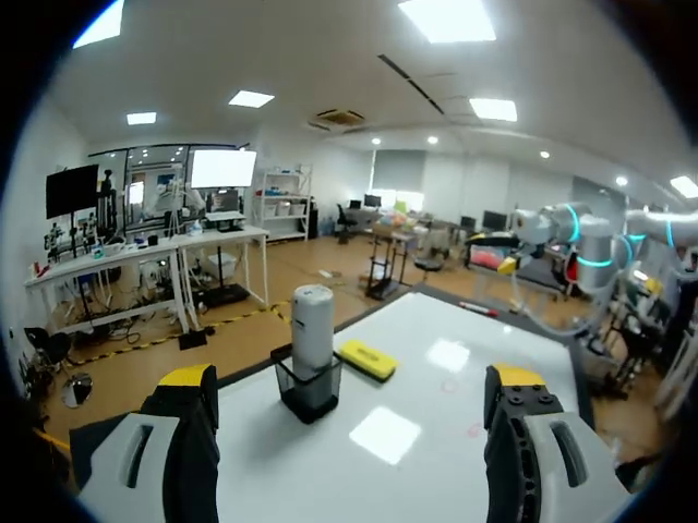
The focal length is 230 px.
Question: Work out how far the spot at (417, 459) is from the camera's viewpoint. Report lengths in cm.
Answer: Around 22.7cm.

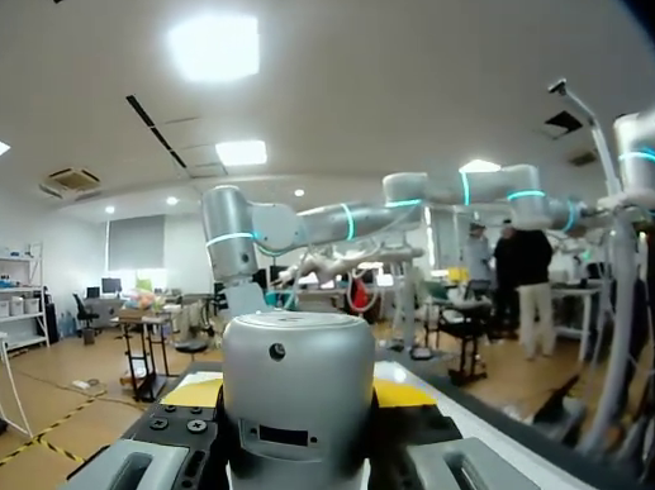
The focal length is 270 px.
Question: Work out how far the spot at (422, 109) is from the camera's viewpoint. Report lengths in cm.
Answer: Around 244.8cm.

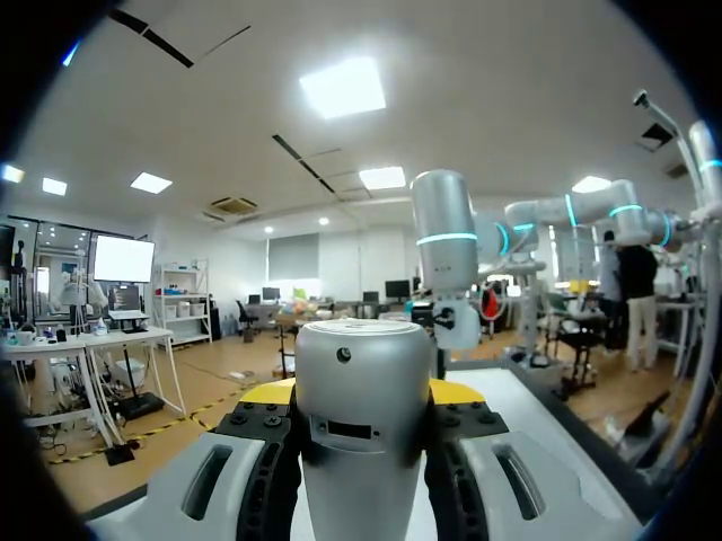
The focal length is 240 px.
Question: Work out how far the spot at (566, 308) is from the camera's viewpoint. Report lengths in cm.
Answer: Around 168.3cm.

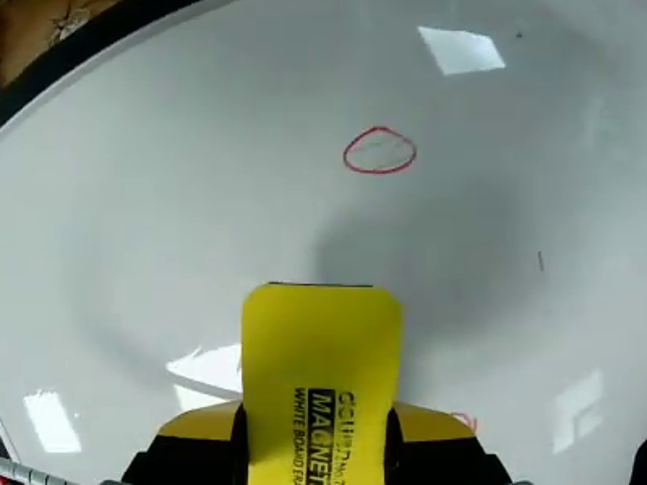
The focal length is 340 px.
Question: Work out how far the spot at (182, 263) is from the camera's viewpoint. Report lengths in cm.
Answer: Around 17.3cm.

